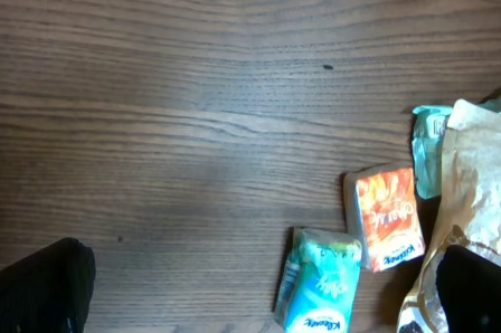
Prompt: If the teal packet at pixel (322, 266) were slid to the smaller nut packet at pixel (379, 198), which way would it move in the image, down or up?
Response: up

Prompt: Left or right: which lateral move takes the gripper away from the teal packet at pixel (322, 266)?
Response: left

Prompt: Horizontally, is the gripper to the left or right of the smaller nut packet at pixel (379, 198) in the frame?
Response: left

